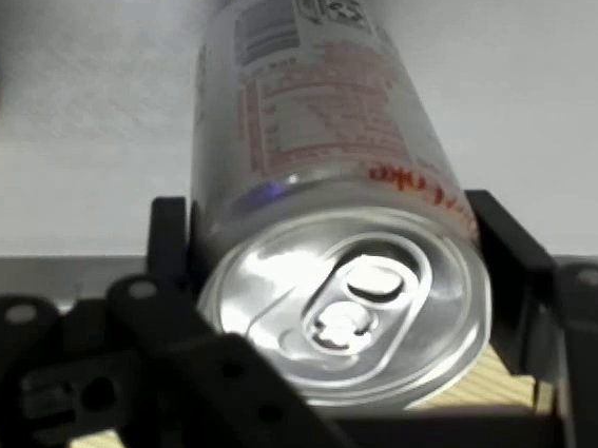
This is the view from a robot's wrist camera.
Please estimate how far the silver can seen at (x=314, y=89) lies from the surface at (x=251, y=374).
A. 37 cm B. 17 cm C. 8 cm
C.
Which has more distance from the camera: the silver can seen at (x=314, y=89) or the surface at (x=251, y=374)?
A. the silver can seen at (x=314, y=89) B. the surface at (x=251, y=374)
A.
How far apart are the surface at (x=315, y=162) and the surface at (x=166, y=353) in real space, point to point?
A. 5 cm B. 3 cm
A.
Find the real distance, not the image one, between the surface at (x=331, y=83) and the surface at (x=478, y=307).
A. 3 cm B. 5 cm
B.
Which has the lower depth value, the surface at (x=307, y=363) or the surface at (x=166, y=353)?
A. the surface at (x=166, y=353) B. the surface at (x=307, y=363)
A.
